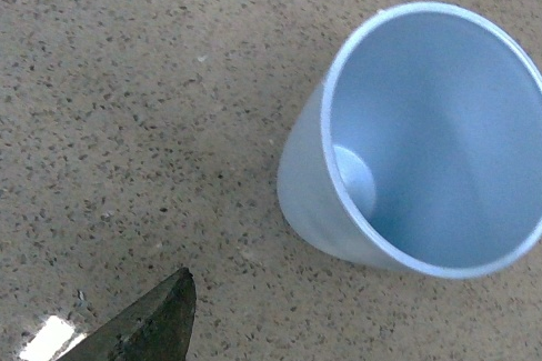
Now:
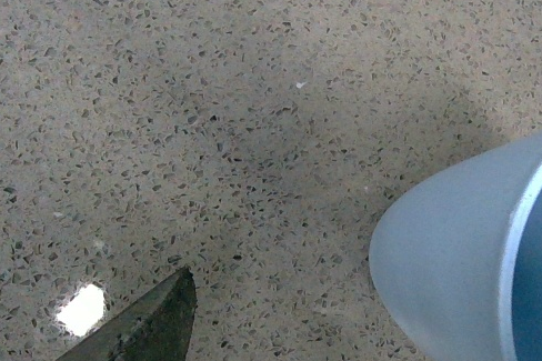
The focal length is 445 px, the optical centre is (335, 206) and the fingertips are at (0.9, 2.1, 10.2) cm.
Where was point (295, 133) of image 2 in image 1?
[203, 100]
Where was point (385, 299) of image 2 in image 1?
[298, 231]
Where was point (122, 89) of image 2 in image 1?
[40, 75]
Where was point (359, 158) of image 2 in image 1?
[261, 116]
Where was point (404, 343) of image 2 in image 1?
[321, 268]
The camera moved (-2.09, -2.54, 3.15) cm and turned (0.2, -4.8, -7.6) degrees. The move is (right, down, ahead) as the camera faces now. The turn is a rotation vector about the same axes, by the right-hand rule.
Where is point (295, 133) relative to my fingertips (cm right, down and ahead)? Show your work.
Same point in image 1: (203, 100)
Lens distortion: small
Corrected for the turn = (203, 100) rotated by (-0.2, 4.8, 7.6) degrees = (257, 90)
Disparity in y = 90 − 133 = -43 px
Pixels from centre = 90 − 206 = -116 px
Depth = (focal length × move down − pixels from centre × move ahead) ÷ disparity = (445 × (-2.54) − (-116) × 3.15) ÷ (-43) = (-1130.3 − (-365.4)) ÷ (-43) = -764.9 ÷ (-43) = 17.8 cm
Right of the camera = (x − centre x) × depth ÷ focal length = (295 − 335) × 17.8 ÷ 445 = -1.6 cm
Down from the camera = (y − centre y) × depth ÷ focal length = (133 − 206) × 17.8 ÷ 445 = -2.9 cm
From the fingertips = (right, down, depth) − fingertips = (-1.6, -2.9, 17.8) − (0.9, 2.1, 10.2) = (-2.5, -5.0, 7.6) cm
Is that point where the fingertips would close? no
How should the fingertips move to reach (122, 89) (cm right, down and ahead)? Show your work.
Same point in image 1: (40, 75)
Lens distortion: small
Corrected for the turn = (40, 75) rotated by (-0.2, 4.8, 7.6) degrees = (110, 49)
Disparity in y = 49 − 89 = -40 px
Pixels from centre = 49 − 206 = -157 px
Depth = (focal length × move down − pixels from centre × move ahead) ÷ disparity = (445 × (-2.54) − (-157) × 3.15) ÷ (-40) = (-1130.3 − (-494.55)) ÷ (-40) = -635.75 ÷ (-40) = 15.9 cm
Right of the camera = (x − centre x) × depth ÷ focal length = (122 − 335) × 15.9 ÷ 445 = -7.6 cm
Down from the camera = (y − centre y) × depth ÷ focal length = (89 − 206) × 15.9 ÷ 445 = -4.2 cm
From the fingertips = (right, down, depth) − fingertips = (-7.6, -4.2, 15.9) − (0.9, 2.1, 10.2) = (-8.5, -6.3, 5.7) cm
Is that point where the fingertips would close? no
